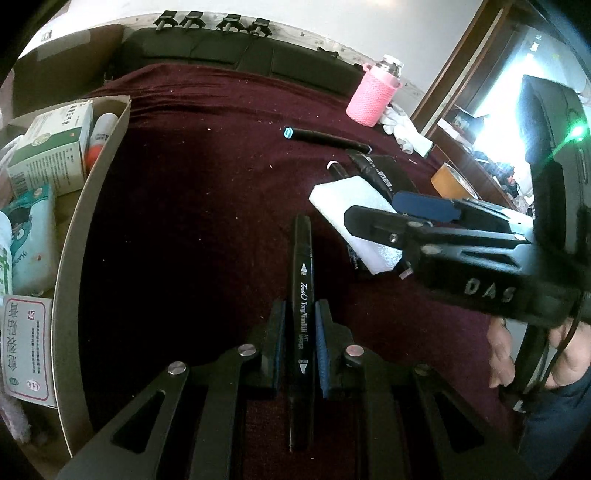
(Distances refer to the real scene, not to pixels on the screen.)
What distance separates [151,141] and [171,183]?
0.08 meters

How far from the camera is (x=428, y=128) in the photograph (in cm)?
131.7

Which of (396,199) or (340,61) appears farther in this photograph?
(340,61)

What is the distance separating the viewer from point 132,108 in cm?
19.9

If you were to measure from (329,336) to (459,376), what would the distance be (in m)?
0.17

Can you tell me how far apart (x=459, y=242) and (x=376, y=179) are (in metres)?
0.18

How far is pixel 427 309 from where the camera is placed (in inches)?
6.88

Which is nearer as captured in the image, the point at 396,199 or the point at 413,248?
the point at 413,248

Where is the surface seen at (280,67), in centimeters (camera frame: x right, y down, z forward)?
(-8.8, -111.3, 104.8)

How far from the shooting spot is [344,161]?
0.905 ft

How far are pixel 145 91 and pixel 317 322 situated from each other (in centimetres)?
41.0

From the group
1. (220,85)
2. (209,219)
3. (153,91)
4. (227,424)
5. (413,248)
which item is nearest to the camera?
(227,424)

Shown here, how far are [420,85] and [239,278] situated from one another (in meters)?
2.10

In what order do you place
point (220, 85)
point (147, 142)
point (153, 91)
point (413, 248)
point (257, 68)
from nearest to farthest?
point (413, 248), point (147, 142), point (153, 91), point (220, 85), point (257, 68)

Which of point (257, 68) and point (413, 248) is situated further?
point (257, 68)

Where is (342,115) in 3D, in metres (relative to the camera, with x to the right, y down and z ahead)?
(0.108, -0.300, 0.433)

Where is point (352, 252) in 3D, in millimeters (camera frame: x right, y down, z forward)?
(45, 2, 171)

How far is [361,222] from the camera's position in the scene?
0.12m

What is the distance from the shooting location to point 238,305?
122 mm

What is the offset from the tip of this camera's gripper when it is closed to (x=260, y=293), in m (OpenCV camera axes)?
(-0.020, -0.009, 0.001)

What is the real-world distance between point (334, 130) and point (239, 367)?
1.247 feet

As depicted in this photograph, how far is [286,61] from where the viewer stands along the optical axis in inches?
40.72

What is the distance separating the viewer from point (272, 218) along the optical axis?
0.560 ft

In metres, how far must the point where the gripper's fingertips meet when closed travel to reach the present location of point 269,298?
0.02

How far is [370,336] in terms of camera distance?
14.1 centimetres

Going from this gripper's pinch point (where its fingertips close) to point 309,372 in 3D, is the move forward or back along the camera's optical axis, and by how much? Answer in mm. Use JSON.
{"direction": "back", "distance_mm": 40}

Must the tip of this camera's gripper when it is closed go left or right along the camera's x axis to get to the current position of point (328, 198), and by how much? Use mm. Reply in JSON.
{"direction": "right", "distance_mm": 26}
